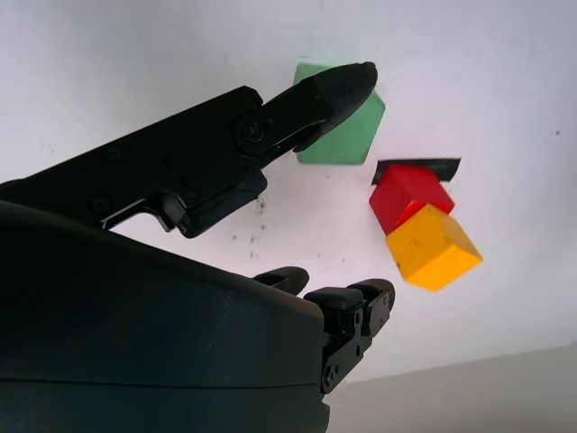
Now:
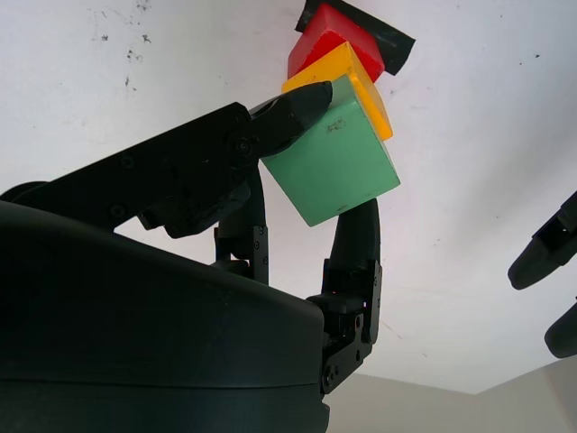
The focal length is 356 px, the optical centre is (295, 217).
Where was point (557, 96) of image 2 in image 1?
out of view
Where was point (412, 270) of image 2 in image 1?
[494, 285]
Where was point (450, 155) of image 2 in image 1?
[506, 208]
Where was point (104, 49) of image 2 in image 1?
[234, 242]
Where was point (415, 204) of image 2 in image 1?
[485, 245]
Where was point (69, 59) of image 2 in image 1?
[210, 256]
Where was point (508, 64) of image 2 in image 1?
[537, 145]
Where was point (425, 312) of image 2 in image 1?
[513, 308]
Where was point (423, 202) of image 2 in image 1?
[492, 242]
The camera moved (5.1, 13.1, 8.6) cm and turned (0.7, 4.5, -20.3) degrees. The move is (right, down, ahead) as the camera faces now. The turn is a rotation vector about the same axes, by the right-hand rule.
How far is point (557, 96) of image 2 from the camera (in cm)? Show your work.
In image 1: out of view, so can't triangulate
Estimated depth ≈ 28.5 cm
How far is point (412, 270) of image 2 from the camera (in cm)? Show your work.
In image 1: (494, 285)
Lens distortion: small
Without the rotation = (494, 285) rotated by (-0.7, -4.5, 20.3) degrees = (425, 345)
Parallax in y = 345 - 270 = 75 px
Pixels from centre = 345 - 217 = 128 px
Depth = (focal length · move down - pixels from centre · move ahead) / parallax = (356 · 13.1 - 128 · 8.6) / 75 = (4663.6 - 1100.8) / 75 = 3562.8 / 75 = 47.5 cm
